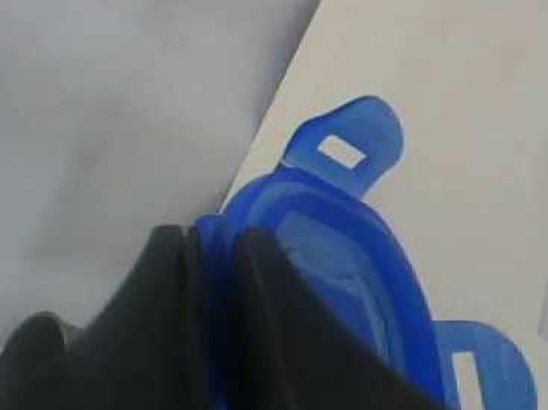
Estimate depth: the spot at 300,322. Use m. 0.088 metres
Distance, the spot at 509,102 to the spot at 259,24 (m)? 0.220 metres
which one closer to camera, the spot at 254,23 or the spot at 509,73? the spot at 509,73
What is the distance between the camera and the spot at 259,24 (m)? 0.564 metres
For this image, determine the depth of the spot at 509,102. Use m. 0.418 metres
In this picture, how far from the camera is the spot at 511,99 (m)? 0.418 metres
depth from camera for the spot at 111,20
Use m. 0.493 metres
